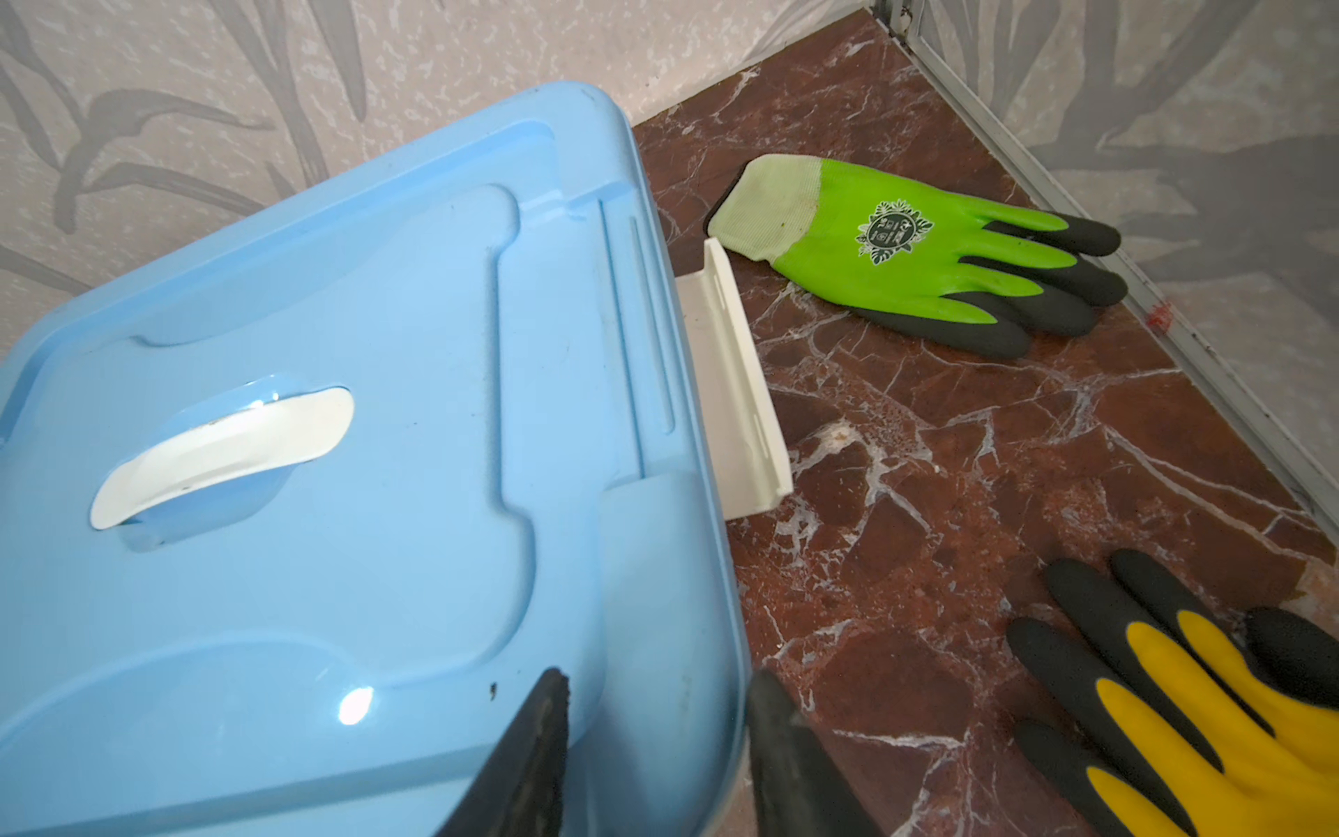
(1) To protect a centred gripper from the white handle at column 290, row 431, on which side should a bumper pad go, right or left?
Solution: Left
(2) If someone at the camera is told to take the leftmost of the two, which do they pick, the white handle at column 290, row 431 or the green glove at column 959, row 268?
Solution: The white handle
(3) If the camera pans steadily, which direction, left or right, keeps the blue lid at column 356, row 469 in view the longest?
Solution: Left
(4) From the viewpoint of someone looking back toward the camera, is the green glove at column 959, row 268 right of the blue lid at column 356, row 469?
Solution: No
